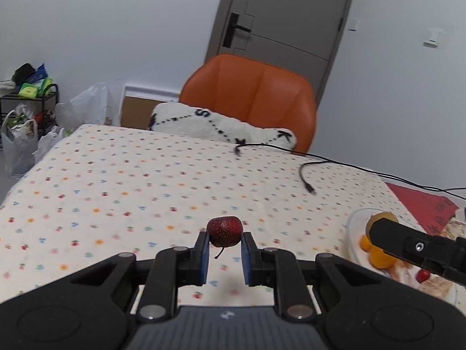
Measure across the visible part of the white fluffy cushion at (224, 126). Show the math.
Real size ≈ 46.7 cm
Edges: (151, 115), (295, 137)
Size in pixels = √((295 − 151)² + (137 − 115)²) = 146 px
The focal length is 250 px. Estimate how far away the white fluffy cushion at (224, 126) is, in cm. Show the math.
Distance from the camera = focal length × real size / size in pixels = 250 × 46.7 / 146 = 80.0 cm
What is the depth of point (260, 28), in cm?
140.3
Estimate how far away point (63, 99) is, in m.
1.433
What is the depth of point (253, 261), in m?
0.102
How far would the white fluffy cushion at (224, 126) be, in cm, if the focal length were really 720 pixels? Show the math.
Distance from the camera = focal length × real size / size in pixels = 720 × 46.7 / 146 = 230.3 cm
